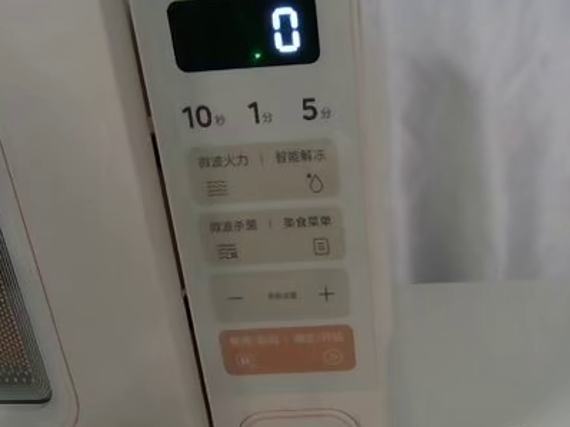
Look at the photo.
How long is the orange rectangular button from one end to the other?
Options: 0.027 m | 0.058 m
0.058 m
Range to the control panel?
Options: 0.222 m | 0.469 m
0.222 m
How far from the camera would you say the orange rectangular button is?
Options: 1.457 m | 0.448 m | 0.808 m | 0.248 m
0.248 m
